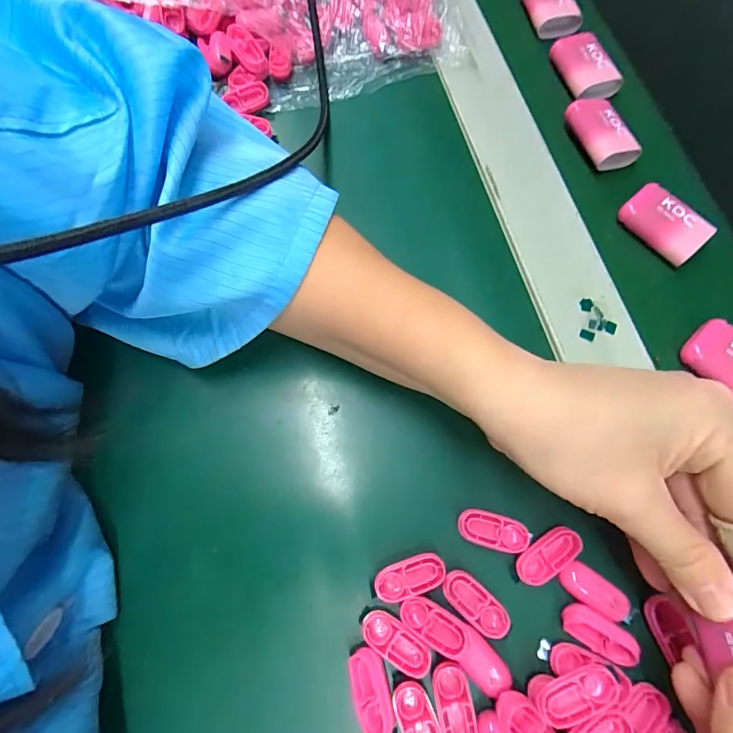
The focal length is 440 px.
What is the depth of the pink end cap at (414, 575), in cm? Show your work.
Opposite edges: (374, 590), (445, 565)
Physical size ≈ 3.6 cm
Size in the image = √((445 - 374)² + (590 - 565)²) = 75 px
Distance = focal length × physical size / size in the image = 440 × 3.6 / 75 = 21.1 cm
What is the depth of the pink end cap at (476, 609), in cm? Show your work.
Opposite edges: (446, 575), (508, 634)
Physical size ≈ 4.0 cm
Size in the image = √((508 - 446)² + (634 - 575)²) = 86 px
Distance = focal length × physical size / size in the image = 440 × 4.0 / 86 = 20.5 cm
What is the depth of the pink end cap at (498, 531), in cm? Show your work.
Opposite edges: (457, 521), (530, 542)
Physical size ≈ 3.8 cm
Size in the image = √((530 - 457)² + (542 - 521)²) = 76 px
Distance = focal length × physical size / size in the image = 440 × 3.8 / 76 = 22.0 cm
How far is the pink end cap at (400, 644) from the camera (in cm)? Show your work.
Opposite edges: (364, 615), (428, 673)
Physical size ≈ 4.0 cm
Size in the image = √((428 - 364)² + (673 - 615)²) = 86 px
Distance = focal length × physical size / size in the image = 440 × 4.0 / 86 = 20.5 cm
